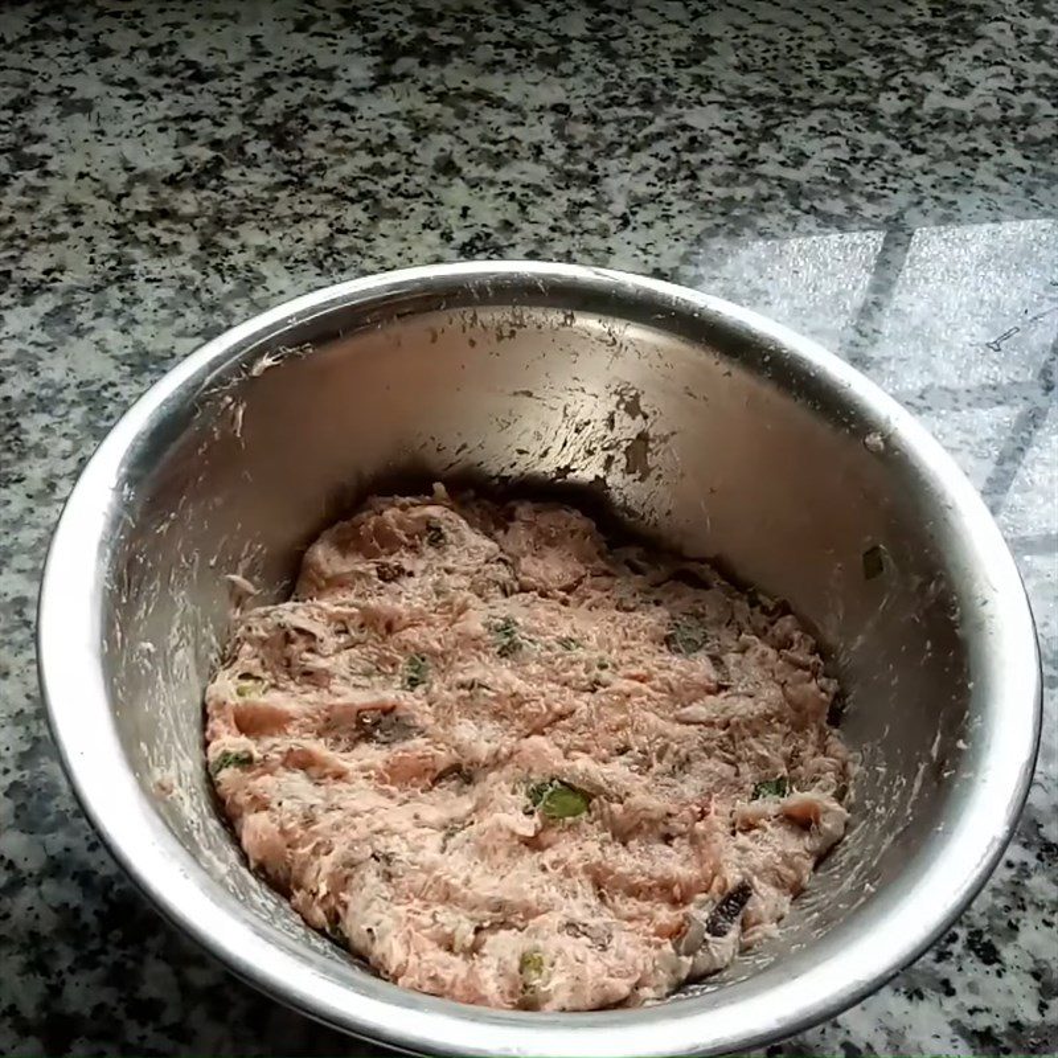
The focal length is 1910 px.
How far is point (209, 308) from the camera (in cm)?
56.2
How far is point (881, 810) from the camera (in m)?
0.431
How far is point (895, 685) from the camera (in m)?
0.448
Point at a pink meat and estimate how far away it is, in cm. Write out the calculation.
Position in the image: (524, 753)
Edge pixels: (212, 689), (841, 821)
Size in the image = √((841 − 212)² + (821 − 689)²) = 643 px
True size ≈ 15.0 cm
Distance = focal length × true size ÷ size in the image = 1910 × 15.0 ÷ 643 = 44.6 cm
